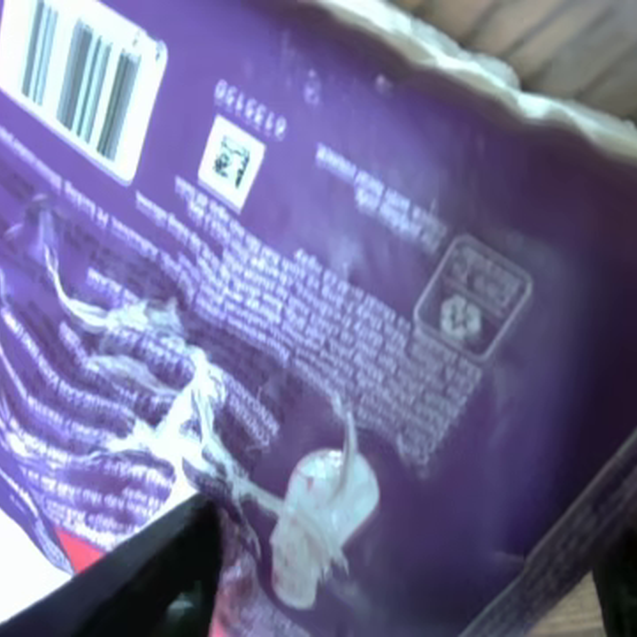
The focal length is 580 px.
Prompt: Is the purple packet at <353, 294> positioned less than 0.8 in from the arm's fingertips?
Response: No

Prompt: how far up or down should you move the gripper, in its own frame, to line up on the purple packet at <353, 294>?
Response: Up 1.5 in

